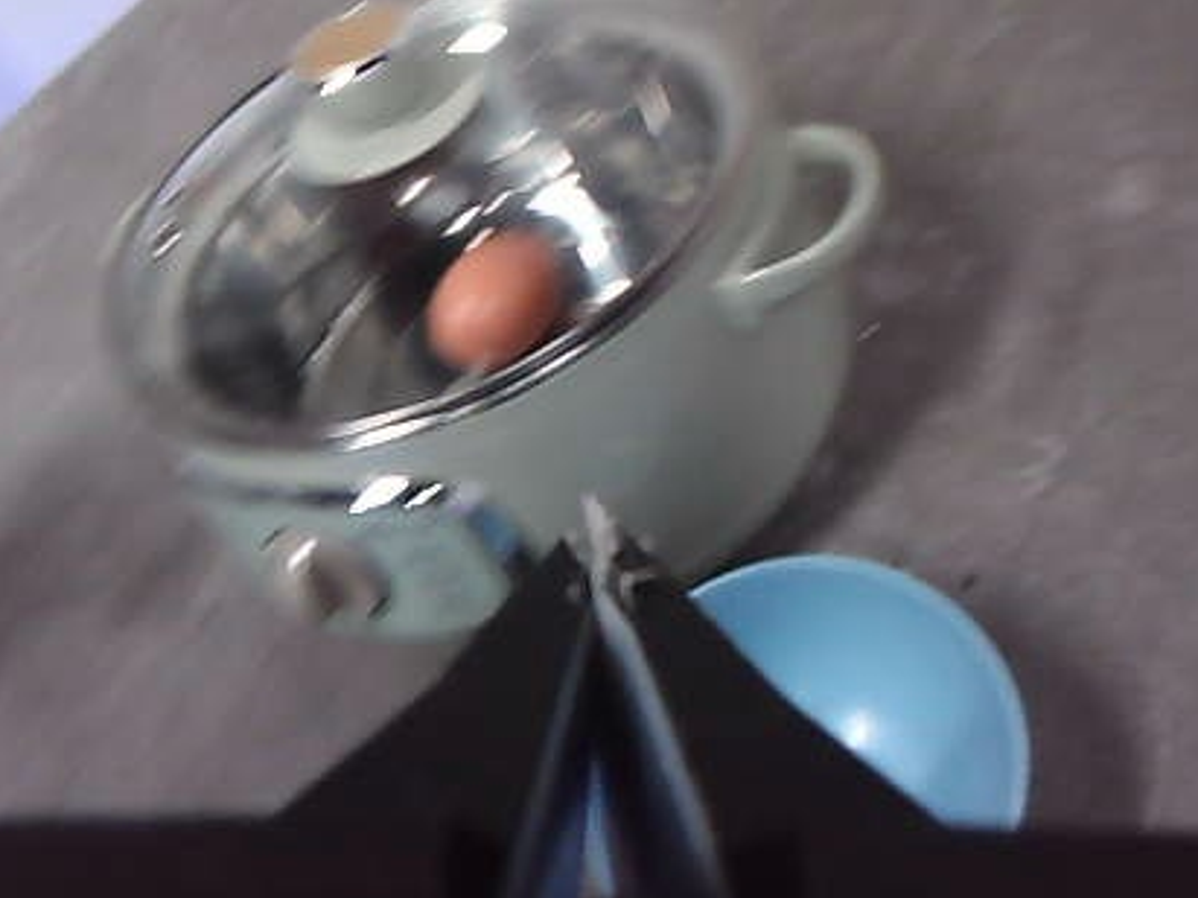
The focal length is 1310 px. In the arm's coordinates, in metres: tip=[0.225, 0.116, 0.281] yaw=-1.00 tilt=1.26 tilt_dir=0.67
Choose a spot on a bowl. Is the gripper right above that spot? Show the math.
Bowl: at (884, 683)
Going straight down, the gripper lands: below the image
Gap right in the image ~ 0.015 m
Gap up in the image ~ 0.140 m
Image right, in the arm's axes = (cos(yaw), sin(yaw)) = (cos(-1.00), sin(-1.00)) = (0.540, -0.841)
Image up, in the arm's axes = (-sin(yaw), cos(yaw)) = (0.841, 0.540)
Move = gap right * image right + gap up * image up = 0.015 * (0.540, -0.841) + 0.140 * (0.841, 0.540) = (0.126, 0.063) m
Goal = tip + move = (0.225, 0.116) + (0.126, 0.063) = (0.351, 0.179) m
Distance to move = sqrt(0.126**2 + 0.063**2) = 0.141 m
Lined up (within 0.02 m)? 0.141 >= 0.02, so no
